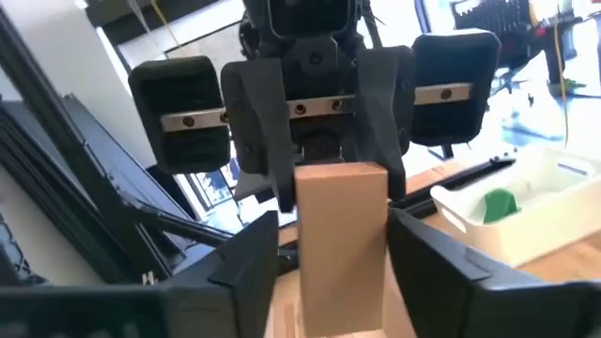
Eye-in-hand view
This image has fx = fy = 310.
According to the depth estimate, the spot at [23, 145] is 6.9 ft from the camera.
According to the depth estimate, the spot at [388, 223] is 0.3 ft from the camera.
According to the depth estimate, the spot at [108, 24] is 8.8 ft from the camera.
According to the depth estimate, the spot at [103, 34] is 8.9 ft from the camera.
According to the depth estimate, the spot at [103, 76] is 9.3 ft from the camera.
